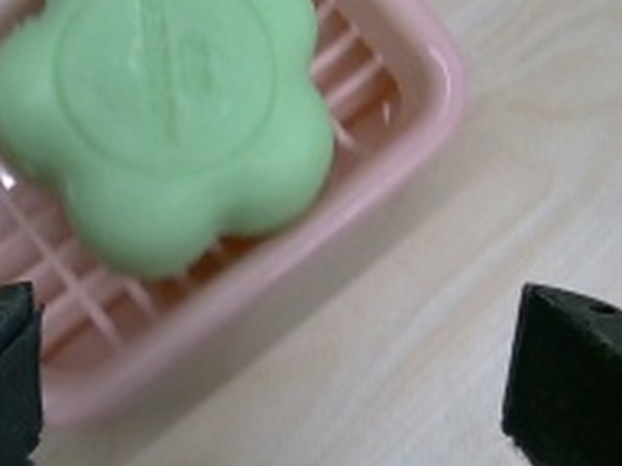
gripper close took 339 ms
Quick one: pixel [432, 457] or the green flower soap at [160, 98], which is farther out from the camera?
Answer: pixel [432, 457]
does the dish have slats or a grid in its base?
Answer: yes
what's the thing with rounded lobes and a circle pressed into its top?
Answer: looks like a bar of soap
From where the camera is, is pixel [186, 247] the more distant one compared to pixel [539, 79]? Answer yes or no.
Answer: no
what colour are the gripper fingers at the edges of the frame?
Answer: black
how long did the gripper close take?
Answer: 339 ms
